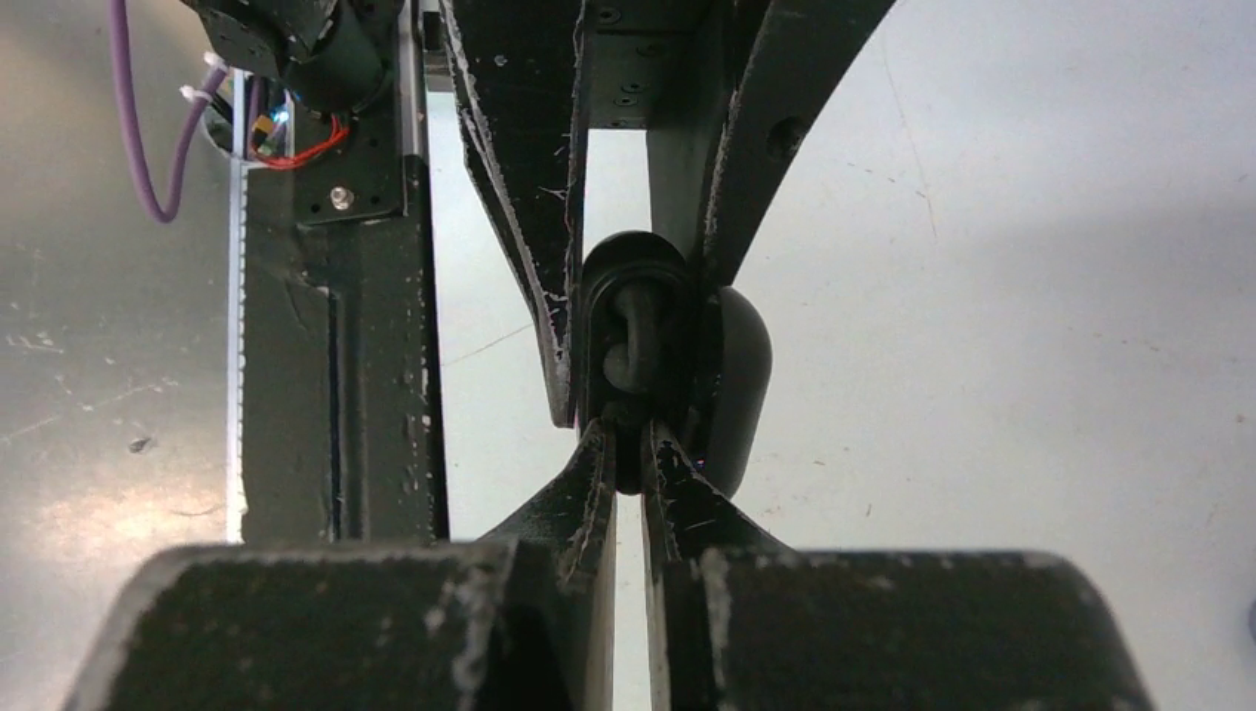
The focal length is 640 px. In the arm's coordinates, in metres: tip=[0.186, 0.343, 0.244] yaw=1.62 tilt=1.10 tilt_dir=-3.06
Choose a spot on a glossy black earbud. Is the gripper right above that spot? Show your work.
Glossy black earbud: at (631, 338)
Where the gripper would land: (655, 470)
Error right in the picture ≈ 0.001 m
Error up in the picture ≈ 0.016 m
Picture right, in the arm's axes = (cos(yaw), sin(yaw)) = (cos(1.62), sin(1.62)) = (-0.049, 0.999)
Picture up, in the arm's axes = (-sin(yaw), cos(yaw)) = (-0.999, -0.049)
Move = error right × picture right + error up × picture up = 0.001 × (-0.049, 0.999) + 0.016 × (-0.999, -0.049) = (-0.016, 0.000) m
New position = tip + move = (0.186, 0.343) + (-0.016, 0.000) = (0.170, 0.343) m
Length of the move = √((-0.016)² + 0.000²) = 0.016 m
Lined up (within 0.02 m)? 0.016 < 0.02, so yes
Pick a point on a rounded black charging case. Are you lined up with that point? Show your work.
Rounded black charging case: at (615, 267)
Where the gripper would land: (655, 470)
Error right in the picture ≈ -0.002 m
Error up in the picture ≈ 0.029 m
Picture right, in the arm's axes = (cos(yaw), sin(yaw)) = (cos(1.62), sin(1.62)) = (-0.049, 0.999)
Picture up, in the arm's axes = (-sin(yaw), cos(yaw)) = (-0.999, -0.049)
Move = error right × picture right + error up × picture up = -0.002 × (-0.049, 0.999) + 0.029 × (-0.999, -0.049) = (-0.029, -0.003) m
New position = tip + move = (0.186, 0.343) + (-0.029, -0.003) = (0.157, 0.340) m
Length of the move = √((-0.029)² + (-0.003)²) = 0.029 m
Lined up (within 0.02 m)? 0.029 ≥ 0.02, so no
